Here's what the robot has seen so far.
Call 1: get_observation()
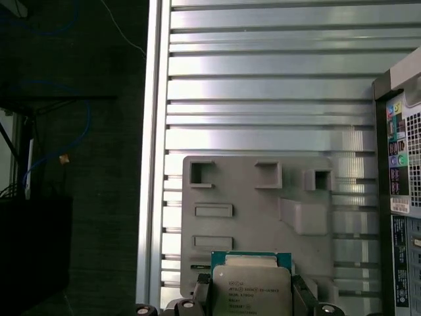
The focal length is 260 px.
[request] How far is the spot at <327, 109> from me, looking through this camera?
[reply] Maybe 39.1 cm.
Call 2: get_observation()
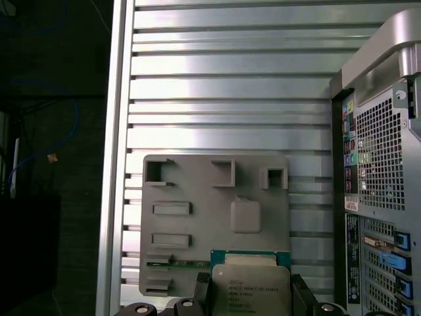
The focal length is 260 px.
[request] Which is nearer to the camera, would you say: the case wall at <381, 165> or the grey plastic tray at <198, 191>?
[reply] The case wall is nearer.
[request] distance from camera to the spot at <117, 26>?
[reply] The camera is 42.8 cm from the spot at <117, 26>.
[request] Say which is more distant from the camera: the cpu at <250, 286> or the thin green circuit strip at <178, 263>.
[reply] The thin green circuit strip is the farther one.
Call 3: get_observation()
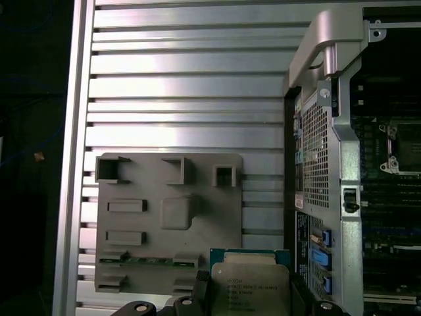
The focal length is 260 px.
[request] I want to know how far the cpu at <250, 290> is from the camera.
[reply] Estimated at 12.2 cm.
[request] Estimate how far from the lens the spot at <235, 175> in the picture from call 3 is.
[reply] I'd estimate 34.6 cm.
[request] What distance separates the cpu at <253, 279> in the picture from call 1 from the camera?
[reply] The camera is 12.5 cm from the cpu at <253, 279> in the picture from call 1.
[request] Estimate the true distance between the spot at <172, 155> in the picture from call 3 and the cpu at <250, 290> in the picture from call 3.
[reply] Roughly 29.2 cm.
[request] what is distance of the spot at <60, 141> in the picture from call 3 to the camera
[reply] It's 129.6 cm away.
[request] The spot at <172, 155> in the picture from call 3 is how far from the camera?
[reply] 39.5 cm from the camera.
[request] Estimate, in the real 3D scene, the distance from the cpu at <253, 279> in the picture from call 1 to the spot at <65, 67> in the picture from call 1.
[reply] Estimated: 153.1 cm.
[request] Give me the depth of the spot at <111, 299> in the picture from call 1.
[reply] 119.7 cm from the camera.
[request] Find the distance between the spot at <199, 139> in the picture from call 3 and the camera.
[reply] 39.9 cm from the camera.
